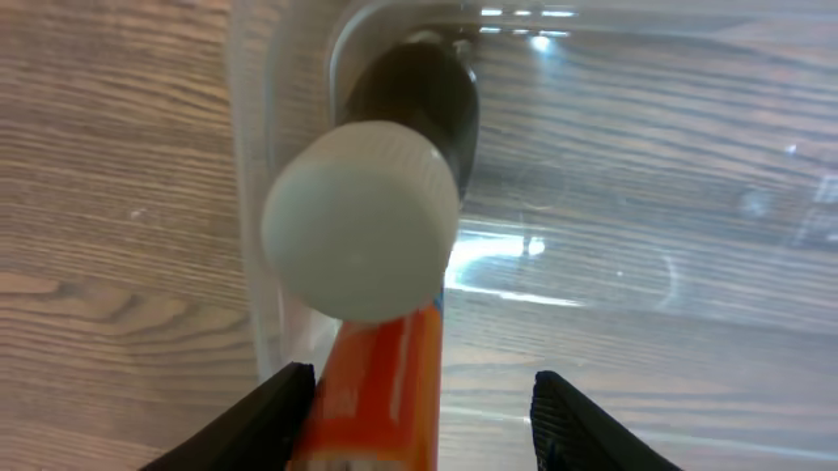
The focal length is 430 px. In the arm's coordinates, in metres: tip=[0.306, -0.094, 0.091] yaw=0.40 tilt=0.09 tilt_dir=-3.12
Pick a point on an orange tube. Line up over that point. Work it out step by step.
Orange tube: pixel (386, 380)
Going straight down, the gripper lands at: (425, 316)
Error right in the picture: about -0.005 m
Error up in the picture: about 0.011 m (measured in the arm's xy plane; from this camera angle, the point appears below the landing spot)
Picture right, in the arm's axes = (cos(yaw), sin(yaw)) = (cos(0.40), sin(0.40)) = (0.921, 0.389)
Picture up, in the arm's axes = (-sin(yaw), cos(yaw)) = (-0.389, 0.921)
Move = error right * picture right + error up * picture up = -0.005 * (0.921, 0.389) + 0.011 * (-0.389, 0.921) = (-0.009, 0.008) m
New position = tip + move = (0.306, -0.094) + (-0.009, 0.008) = (0.297, -0.086) m
Distance to move = sqrt((-0.009)^2 + 0.008^2) = 0.012 m
Lined up before moving (within 0.02 m)? 0.012 < 0.02, so yes
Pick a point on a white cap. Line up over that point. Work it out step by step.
White cap: pixel (360, 219)
Going straight down, the gripper lands at: (425, 316)
Error right in the picture: about -0.005 m
Error up in the picture: about 0.049 m
Picture right, in the arm's axes = (cos(yaw), sin(yaw)) = (cos(0.40), sin(0.40)) = (0.921, 0.389)
Picture up, in the arm's axes = (-sin(yaw), cos(yaw)) = (-0.389, 0.921)
Move = error right * picture right + error up * picture up = -0.005 * (0.921, 0.389) + 0.049 * (-0.389, 0.921) = (-0.024, 0.043) m
New position = tip + move = (0.306, -0.094) + (-0.024, 0.043) = (0.282, -0.051) m
Distance to move = sqrt((-0.024)^2 + 0.043^2) = 0.049 m
Lined up before moving (within 0.02 m)? 0.049 >= 0.02, so no
